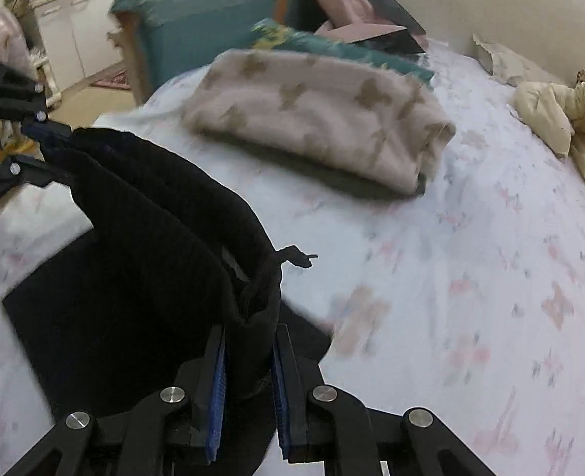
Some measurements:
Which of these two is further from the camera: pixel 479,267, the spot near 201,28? The spot near 201,28
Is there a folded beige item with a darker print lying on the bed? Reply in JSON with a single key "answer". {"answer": "yes"}
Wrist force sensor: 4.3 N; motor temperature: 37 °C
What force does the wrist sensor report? The wrist sensor reports a force of 4.3 N.
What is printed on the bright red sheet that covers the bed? The sheet is white, with a floral print.
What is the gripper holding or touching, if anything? The gripper is touching a piece of black fabric.
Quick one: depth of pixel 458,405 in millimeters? 200mm
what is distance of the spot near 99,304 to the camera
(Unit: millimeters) 223mm
